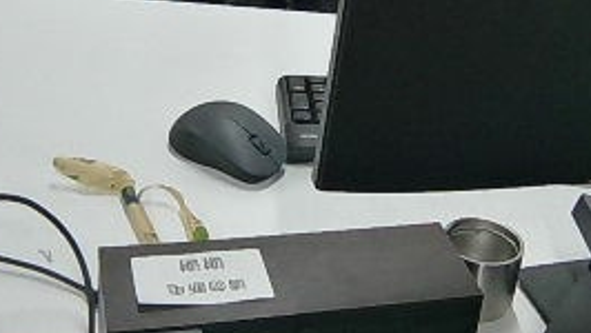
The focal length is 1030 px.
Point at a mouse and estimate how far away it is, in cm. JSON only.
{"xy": [221, 136], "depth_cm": 85.0}
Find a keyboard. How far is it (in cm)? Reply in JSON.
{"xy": [301, 92], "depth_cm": 95.0}
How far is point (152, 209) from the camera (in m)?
0.787
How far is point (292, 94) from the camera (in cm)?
94.4
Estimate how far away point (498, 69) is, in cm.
57.9
